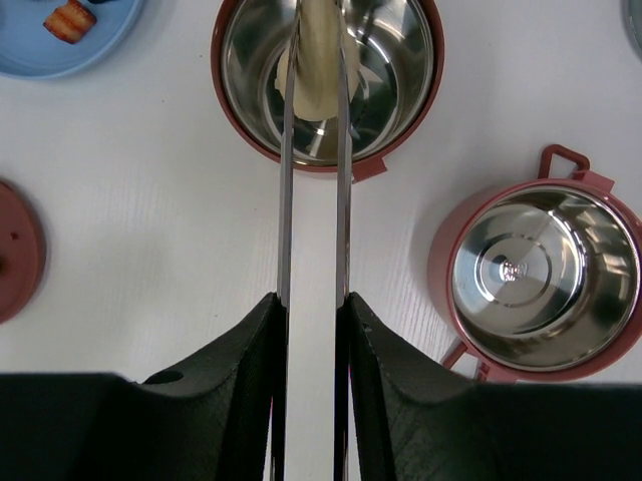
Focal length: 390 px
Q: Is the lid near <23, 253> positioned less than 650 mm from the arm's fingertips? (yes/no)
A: yes
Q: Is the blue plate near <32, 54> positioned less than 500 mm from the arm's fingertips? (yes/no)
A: yes
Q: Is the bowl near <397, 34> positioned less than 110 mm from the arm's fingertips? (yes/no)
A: no
